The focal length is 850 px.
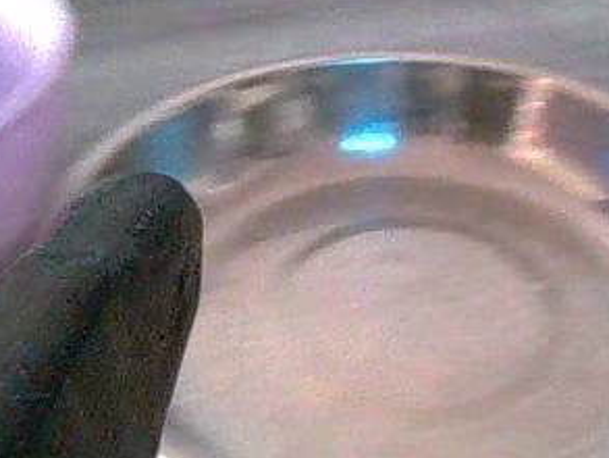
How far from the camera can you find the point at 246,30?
0.337 metres

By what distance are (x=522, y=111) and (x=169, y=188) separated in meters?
0.155

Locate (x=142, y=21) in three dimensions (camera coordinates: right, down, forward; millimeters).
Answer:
(-64, -83, 345)

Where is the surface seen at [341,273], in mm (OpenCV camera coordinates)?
(9, 11, 207)

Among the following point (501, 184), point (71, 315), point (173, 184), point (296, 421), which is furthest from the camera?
point (501, 184)

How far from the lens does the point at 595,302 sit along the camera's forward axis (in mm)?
195

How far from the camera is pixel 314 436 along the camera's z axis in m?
0.169

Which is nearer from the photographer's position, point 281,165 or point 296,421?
point 296,421

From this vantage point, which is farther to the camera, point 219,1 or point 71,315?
point 219,1

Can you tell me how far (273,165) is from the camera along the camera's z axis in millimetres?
221

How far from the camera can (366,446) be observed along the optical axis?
16.8cm

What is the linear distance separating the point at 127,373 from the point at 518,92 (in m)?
0.176

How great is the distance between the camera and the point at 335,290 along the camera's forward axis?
203 mm

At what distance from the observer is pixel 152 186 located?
0.316 feet

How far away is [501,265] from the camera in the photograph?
0.684 feet

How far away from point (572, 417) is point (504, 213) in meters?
0.065

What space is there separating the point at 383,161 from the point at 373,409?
76mm

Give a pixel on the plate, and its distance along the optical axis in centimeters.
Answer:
(437, 290), 20.4 centimeters
